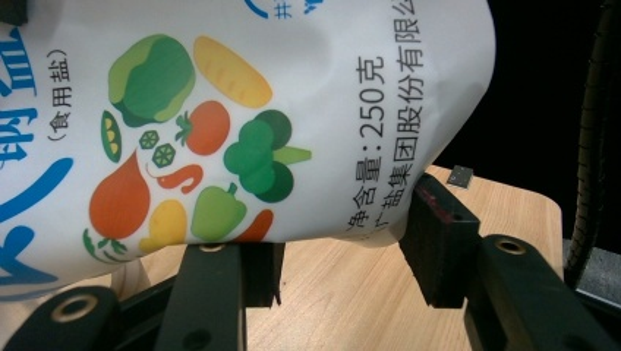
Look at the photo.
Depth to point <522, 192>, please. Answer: around 32.0 cm
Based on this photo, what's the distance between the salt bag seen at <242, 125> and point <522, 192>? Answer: around 34.3 cm
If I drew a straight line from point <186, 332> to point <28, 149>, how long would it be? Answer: around 5.1 cm
